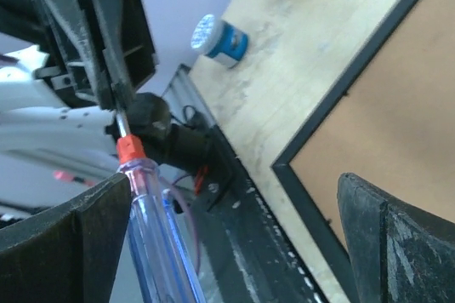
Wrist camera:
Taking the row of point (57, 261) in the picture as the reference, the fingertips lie above it.
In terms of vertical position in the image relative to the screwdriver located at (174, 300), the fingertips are further up.
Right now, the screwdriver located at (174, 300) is 51 mm from the gripper tips.
